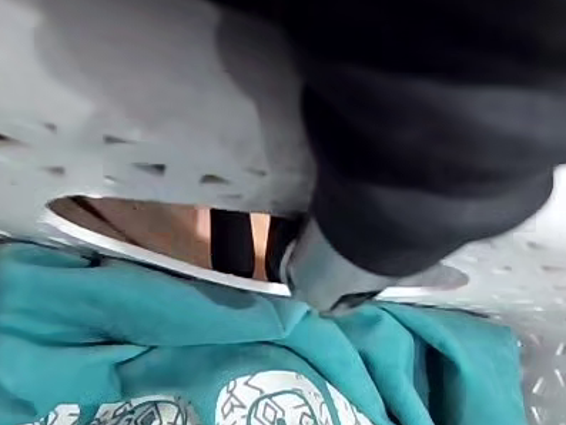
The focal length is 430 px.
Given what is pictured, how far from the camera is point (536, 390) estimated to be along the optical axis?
203 millimetres

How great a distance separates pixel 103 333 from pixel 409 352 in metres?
0.12

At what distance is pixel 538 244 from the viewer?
0.08m

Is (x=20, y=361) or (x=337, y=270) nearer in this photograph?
(x=337, y=270)

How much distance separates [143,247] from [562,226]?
0.10m

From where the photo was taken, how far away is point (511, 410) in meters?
0.18

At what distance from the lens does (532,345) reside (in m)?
0.21

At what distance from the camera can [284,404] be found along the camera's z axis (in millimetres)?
130

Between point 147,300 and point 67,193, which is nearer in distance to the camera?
point 67,193

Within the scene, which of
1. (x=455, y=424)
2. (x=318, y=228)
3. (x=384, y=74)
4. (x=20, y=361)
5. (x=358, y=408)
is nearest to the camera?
(x=384, y=74)

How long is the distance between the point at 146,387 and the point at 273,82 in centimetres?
10.6

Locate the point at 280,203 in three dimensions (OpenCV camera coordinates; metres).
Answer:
(-0.001, -0.002, 0.078)

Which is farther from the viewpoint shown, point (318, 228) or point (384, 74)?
point (318, 228)

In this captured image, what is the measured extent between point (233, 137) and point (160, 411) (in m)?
0.10

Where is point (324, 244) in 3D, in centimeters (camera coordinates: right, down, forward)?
(0.7, 0.6, 7.4)

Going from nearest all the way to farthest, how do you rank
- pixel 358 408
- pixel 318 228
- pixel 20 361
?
1. pixel 318 228
2. pixel 20 361
3. pixel 358 408

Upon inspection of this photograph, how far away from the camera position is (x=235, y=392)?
12.6 cm

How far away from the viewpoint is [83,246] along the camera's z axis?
0.12m

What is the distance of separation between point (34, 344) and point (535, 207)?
12.5 cm

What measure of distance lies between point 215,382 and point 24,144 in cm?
8.8

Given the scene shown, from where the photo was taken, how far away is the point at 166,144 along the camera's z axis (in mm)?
63

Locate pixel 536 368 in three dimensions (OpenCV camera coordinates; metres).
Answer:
(0.122, 0.075, 0.205)

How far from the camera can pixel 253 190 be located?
2.95 inches
